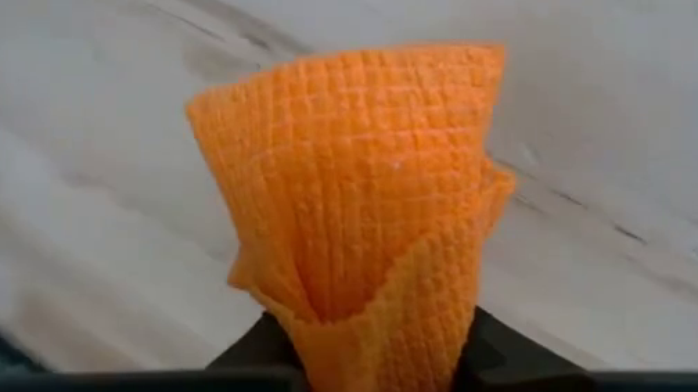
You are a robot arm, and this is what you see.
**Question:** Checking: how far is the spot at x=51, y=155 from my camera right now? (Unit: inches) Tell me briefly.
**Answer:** The spot at x=51, y=155 lies at roughly 7.4 in from the camera.

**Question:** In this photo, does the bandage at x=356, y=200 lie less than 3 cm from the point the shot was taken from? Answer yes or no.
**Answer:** No

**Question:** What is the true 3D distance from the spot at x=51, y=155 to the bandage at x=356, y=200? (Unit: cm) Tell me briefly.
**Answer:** The distance separating the spot at x=51, y=155 and the bandage at x=356, y=200 is roughly 18.0 cm.

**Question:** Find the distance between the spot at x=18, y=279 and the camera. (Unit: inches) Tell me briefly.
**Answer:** The camera sees the spot at x=18, y=279 at a depth of 9.0 in.

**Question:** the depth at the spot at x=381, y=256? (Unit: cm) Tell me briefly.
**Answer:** Relative to the camera, the spot at x=381, y=256 sits at a depth of 6.9 cm.

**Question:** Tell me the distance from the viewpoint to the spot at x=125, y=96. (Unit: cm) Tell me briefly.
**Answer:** The estimated depth of the spot at x=125, y=96 from the camera is 16.5 cm.

